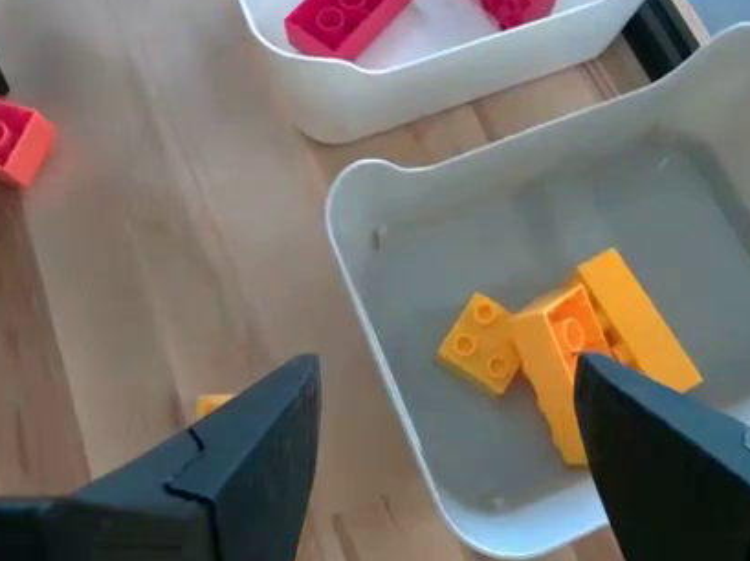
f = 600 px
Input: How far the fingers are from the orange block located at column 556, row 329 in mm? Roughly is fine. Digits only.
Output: 136
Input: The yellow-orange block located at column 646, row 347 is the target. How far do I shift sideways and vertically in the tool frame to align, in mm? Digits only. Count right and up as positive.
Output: (88, -54)
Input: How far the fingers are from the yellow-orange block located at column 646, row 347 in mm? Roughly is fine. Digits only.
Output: 156
